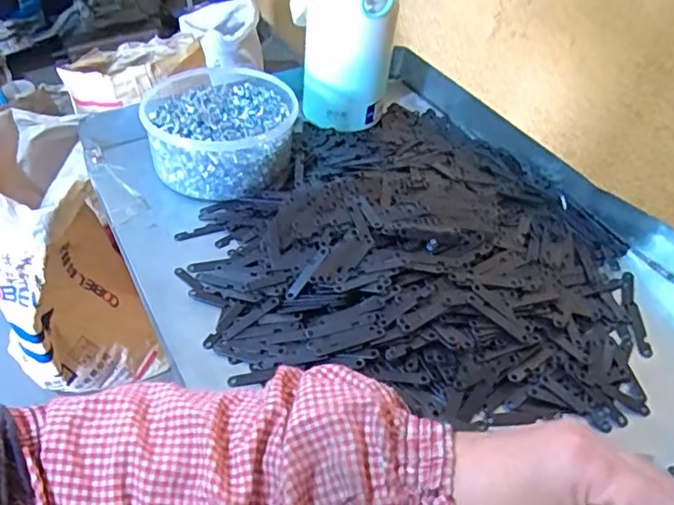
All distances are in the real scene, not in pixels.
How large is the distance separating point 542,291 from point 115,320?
108.8 cm

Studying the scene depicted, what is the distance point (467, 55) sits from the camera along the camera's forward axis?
1708 millimetres

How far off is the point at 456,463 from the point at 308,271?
0.686 feet

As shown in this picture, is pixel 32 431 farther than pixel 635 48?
No

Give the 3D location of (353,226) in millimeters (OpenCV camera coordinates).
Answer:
(12, -21, 479)

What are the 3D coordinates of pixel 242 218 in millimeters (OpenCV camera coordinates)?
(-89, -32, 528)

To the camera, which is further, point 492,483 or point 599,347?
point 599,347

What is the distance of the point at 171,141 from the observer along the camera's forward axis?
52.7cm

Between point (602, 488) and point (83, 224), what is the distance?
1.269 metres

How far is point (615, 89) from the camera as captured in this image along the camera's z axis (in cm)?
137.5

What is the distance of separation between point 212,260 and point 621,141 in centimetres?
120.7

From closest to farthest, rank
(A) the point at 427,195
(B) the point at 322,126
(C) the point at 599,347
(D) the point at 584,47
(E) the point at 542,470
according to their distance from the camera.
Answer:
1. (E) the point at 542,470
2. (C) the point at 599,347
3. (A) the point at 427,195
4. (B) the point at 322,126
5. (D) the point at 584,47

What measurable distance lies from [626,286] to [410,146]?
0.247 metres

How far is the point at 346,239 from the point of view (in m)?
0.470

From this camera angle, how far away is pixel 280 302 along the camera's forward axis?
1.444ft

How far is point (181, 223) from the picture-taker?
51.9 centimetres

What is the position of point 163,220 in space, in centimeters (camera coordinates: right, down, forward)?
(-16.4, -3.0, 52.6)

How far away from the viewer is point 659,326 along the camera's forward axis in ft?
1.547

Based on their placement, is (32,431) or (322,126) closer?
(32,431)

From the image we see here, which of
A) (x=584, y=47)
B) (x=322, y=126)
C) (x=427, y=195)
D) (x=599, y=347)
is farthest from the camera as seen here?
(x=584, y=47)

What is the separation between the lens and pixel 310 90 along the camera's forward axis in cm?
64.2

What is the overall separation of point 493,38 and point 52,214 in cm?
124.7

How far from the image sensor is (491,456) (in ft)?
0.918
